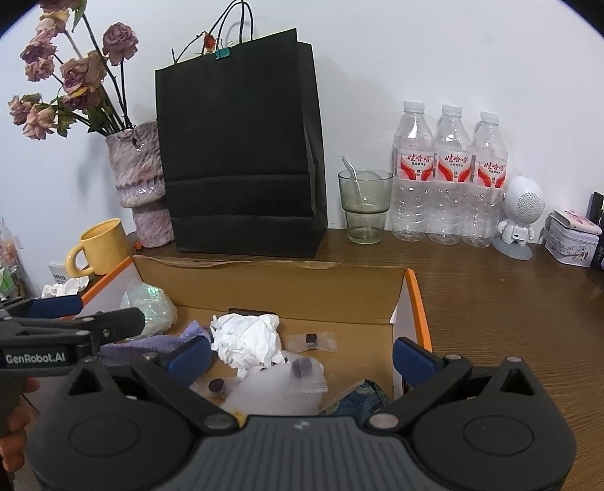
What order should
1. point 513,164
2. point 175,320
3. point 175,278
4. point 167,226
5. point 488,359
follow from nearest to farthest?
point 488,359, point 175,320, point 175,278, point 513,164, point 167,226

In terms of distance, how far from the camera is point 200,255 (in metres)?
0.457

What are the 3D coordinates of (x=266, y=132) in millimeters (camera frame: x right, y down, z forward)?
(-49, -185, 338)

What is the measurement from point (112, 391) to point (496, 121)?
1.664ft

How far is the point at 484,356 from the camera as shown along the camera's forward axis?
0.750 ft

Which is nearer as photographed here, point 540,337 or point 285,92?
point 540,337

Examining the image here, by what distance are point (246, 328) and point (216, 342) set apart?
0.119ft

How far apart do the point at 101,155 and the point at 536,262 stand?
38.64 inches

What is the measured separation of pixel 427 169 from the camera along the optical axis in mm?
371

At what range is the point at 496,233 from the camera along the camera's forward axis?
404 millimetres

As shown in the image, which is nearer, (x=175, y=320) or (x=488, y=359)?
(x=488, y=359)

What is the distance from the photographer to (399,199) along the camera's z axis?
413mm

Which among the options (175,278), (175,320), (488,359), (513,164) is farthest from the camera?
(513,164)

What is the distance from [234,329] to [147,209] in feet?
1.173

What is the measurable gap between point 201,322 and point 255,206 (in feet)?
0.612

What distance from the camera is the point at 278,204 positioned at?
1.276 ft

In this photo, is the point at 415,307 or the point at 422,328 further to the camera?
the point at 415,307

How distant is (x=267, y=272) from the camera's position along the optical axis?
27.7 cm

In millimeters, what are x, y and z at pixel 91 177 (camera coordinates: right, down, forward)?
(-586, -262, 582)

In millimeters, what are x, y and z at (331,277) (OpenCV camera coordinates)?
(26, 5, 263)

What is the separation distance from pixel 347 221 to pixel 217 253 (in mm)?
222

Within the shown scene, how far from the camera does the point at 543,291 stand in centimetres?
29.6

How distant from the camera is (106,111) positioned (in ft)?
1.109
